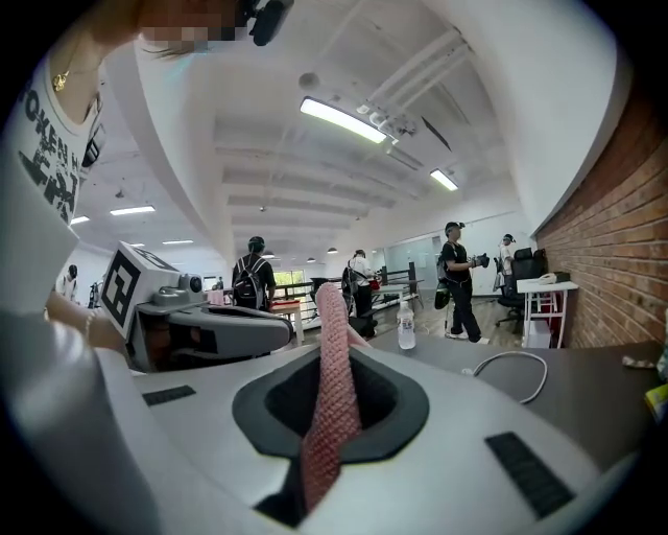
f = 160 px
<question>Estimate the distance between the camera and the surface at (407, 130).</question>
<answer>about 1662 mm</answer>
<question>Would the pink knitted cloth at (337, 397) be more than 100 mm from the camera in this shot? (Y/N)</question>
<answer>N</answer>
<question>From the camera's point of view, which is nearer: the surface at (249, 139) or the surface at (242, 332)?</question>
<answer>the surface at (242, 332)</answer>
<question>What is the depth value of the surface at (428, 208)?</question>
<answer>about 4689 mm</answer>
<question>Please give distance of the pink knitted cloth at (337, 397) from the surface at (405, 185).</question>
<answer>about 5062 mm</answer>
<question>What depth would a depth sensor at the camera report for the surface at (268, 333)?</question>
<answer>about 116 mm</answer>
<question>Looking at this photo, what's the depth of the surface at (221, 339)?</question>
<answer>about 98 mm</answer>
